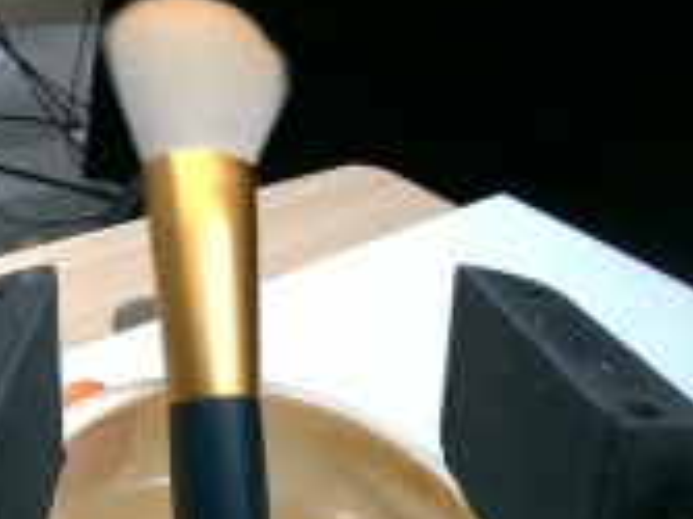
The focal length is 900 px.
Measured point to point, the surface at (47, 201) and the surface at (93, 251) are 1.403 meters apart.
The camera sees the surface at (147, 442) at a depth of 0.170 meters.
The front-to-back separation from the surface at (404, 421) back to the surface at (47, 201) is 1.410 meters.
